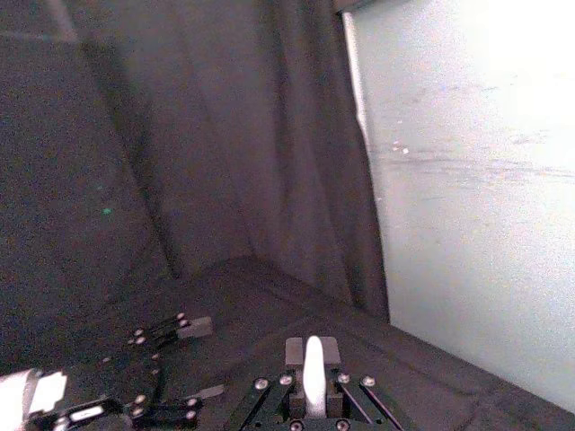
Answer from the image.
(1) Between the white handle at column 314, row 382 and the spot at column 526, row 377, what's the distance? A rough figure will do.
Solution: 75 centimetres
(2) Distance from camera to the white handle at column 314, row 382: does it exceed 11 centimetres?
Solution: Yes
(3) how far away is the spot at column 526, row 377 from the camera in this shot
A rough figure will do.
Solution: 68 centimetres
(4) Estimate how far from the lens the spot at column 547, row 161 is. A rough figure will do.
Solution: 54 centimetres
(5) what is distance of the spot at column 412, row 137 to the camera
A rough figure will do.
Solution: 71 centimetres
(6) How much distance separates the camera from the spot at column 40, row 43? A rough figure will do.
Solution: 59 centimetres
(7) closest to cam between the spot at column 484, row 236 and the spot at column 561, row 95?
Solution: The spot at column 561, row 95
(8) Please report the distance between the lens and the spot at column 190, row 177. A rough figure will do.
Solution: 75 centimetres
